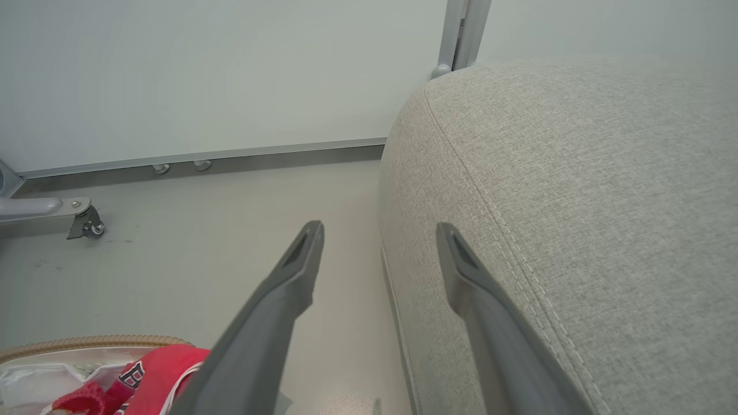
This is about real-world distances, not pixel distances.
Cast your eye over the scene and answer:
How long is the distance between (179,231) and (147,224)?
8.3 centimetres

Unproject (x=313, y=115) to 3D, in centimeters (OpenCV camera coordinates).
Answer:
(-11.7, -19.3, 60.1)

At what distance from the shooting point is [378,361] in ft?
1.38

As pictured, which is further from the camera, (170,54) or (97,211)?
(97,211)

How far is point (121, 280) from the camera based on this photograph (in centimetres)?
50.9

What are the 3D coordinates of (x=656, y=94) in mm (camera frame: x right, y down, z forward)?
(233, -90, 216)

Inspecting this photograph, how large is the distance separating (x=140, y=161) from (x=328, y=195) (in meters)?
0.43

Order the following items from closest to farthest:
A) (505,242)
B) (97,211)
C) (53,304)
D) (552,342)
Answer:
(552,342), (505,242), (53,304), (97,211)

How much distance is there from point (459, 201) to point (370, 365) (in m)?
0.33

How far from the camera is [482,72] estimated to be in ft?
0.93

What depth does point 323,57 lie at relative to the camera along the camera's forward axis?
518 millimetres

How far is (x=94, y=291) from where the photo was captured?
0.49 meters

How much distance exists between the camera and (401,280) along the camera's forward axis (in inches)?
11.26

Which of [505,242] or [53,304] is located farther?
[53,304]

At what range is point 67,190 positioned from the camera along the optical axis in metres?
0.67

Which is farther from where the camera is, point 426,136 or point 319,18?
point 319,18

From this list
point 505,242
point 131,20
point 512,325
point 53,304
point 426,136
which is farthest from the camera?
point 53,304

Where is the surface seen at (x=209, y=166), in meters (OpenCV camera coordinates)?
(-0.407, -0.100, 0.716)

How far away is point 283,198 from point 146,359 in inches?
15.68

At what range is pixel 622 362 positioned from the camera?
116 millimetres

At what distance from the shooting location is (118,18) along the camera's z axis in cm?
42.5

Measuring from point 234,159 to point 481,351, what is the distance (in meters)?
0.79

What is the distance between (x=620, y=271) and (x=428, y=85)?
0.812ft
